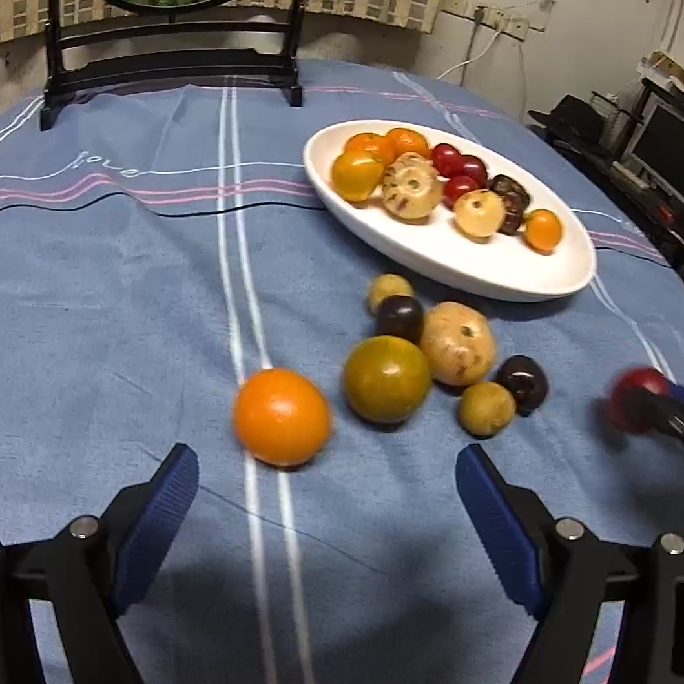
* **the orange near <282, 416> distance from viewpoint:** 142 mm
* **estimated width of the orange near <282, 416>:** 39 mm
